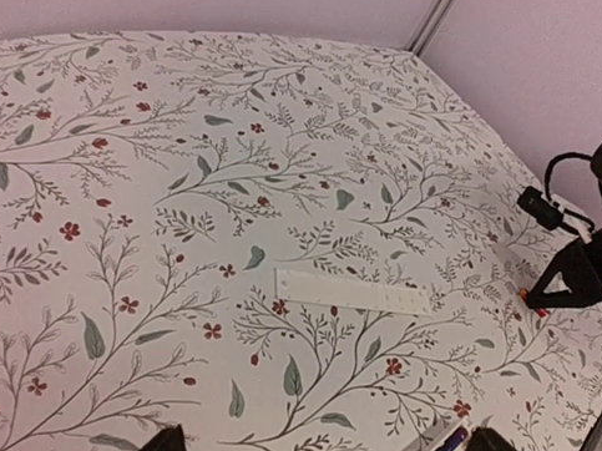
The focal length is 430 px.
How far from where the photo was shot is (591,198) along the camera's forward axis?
25.26 inches

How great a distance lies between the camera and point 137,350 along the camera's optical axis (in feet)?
0.858

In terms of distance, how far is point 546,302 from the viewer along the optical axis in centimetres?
41.4

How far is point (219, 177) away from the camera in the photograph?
0.391 meters

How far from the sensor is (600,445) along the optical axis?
0.336 metres

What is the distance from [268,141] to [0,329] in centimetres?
32.0

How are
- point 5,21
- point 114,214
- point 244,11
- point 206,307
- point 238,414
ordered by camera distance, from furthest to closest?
point 244,11 → point 5,21 → point 114,214 → point 206,307 → point 238,414

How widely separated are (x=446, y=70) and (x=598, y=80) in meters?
0.334

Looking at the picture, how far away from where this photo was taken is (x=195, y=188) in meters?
0.371

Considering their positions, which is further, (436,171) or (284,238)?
(436,171)

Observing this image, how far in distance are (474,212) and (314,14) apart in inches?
17.01

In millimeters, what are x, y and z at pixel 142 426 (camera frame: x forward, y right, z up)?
(230, -99, -123)

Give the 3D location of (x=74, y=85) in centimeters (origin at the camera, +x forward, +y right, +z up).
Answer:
(40.2, -24.7, 15.2)

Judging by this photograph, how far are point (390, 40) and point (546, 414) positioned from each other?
0.757 meters

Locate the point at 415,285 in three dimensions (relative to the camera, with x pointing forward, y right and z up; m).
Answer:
(0.391, 0.109, -0.057)

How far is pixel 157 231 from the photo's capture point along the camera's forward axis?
0.328 metres

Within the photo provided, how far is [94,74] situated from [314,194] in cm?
28.5

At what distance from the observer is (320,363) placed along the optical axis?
30.5 cm

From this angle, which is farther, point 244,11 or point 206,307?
point 244,11

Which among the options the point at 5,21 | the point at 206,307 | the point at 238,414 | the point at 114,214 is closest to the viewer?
the point at 238,414

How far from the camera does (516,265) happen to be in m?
0.476

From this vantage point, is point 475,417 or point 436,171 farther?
point 436,171

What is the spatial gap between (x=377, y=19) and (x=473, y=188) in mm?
417
